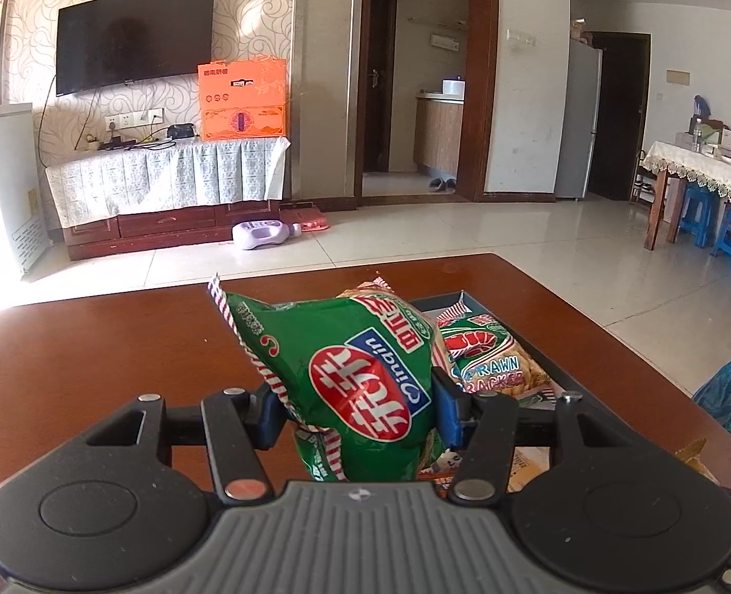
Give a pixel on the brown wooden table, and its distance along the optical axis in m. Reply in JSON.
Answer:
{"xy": [77, 364], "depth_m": 0.304}

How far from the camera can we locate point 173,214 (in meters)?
1.66

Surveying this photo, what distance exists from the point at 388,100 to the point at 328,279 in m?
3.31

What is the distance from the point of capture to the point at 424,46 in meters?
3.10

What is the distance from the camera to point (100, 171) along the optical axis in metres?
1.41

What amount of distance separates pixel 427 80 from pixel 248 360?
3.70 m

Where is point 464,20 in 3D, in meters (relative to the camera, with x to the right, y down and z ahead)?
(1.004, -2.761, 3.050)

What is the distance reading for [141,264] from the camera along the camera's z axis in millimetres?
1551

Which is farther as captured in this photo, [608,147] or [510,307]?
[608,147]

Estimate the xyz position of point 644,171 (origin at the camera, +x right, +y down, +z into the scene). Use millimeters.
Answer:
(2987, -1308, 3166)

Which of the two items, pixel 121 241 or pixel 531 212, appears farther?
pixel 531 212

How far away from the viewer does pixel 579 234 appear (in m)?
2.22

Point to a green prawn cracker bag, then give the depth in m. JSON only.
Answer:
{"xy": [346, 373], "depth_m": 0.114}

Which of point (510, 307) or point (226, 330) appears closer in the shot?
point (226, 330)

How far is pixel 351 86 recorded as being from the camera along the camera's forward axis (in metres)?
2.00

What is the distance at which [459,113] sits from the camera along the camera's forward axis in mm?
2796

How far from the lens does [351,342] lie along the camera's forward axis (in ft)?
0.39

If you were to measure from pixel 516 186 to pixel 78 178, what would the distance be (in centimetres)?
288.1

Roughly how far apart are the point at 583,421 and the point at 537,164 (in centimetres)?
313.5
